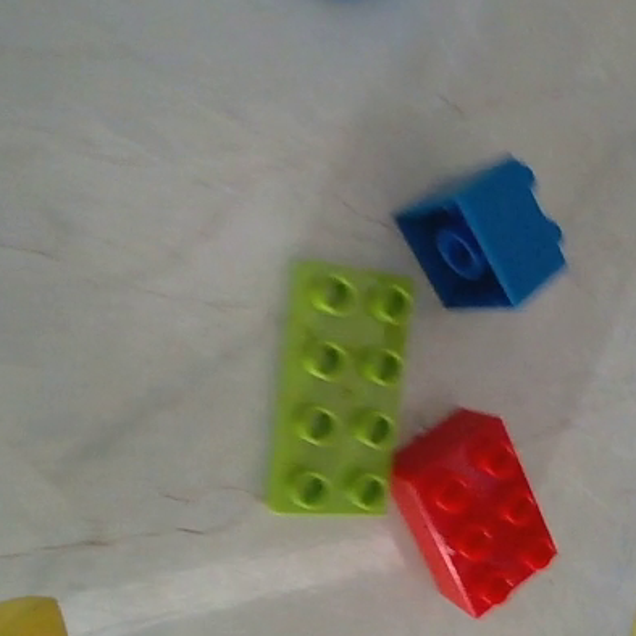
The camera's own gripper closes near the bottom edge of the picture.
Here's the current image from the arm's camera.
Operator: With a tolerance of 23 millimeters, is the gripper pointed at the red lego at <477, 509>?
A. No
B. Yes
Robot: A.
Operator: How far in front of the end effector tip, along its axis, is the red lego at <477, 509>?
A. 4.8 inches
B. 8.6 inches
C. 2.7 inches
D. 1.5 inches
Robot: C.
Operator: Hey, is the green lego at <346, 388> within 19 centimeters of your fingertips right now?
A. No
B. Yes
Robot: B.
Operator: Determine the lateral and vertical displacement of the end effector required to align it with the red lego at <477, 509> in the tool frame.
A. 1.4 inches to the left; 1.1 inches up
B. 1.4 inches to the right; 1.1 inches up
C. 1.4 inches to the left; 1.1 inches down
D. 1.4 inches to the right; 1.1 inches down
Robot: D.
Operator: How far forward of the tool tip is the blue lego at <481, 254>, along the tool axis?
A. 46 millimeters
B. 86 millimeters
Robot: B.
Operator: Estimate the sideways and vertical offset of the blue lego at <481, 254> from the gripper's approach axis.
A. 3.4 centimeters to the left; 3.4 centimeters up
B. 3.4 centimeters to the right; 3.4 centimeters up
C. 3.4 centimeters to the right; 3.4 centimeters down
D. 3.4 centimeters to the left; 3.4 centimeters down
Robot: B.
